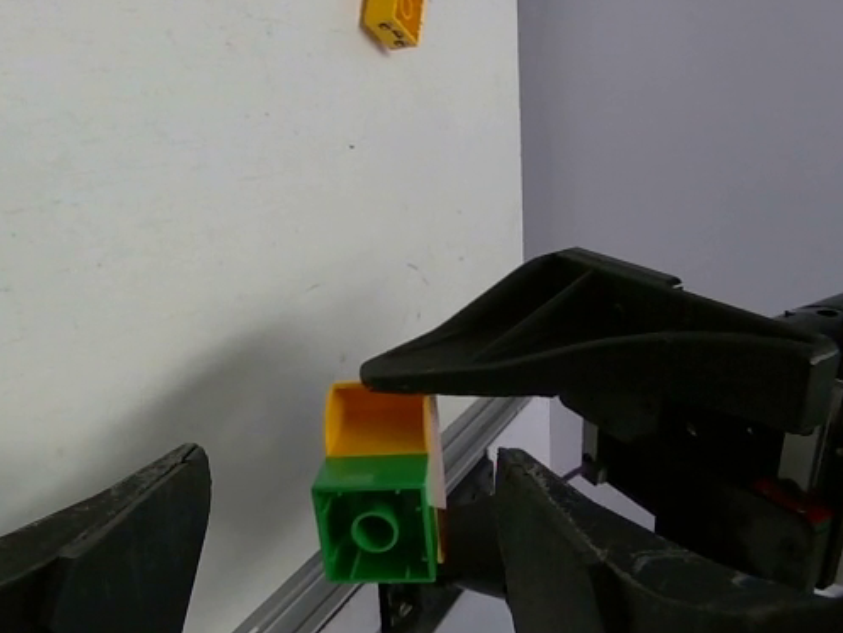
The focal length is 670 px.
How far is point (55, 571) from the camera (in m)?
0.080
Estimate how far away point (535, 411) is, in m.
0.745
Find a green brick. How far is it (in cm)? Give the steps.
Pixel: (374, 511)
Endpoints: (373, 456), (376, 580)
Apparent span = √((376 - 373)² + (580 - 456)²) = 124 px
Physical span ≈ 3.5 cm
Depth = focal length × physical span / apparent span = 670 × 3.5 / 124 = 18.9 cm
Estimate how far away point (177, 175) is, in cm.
28.1
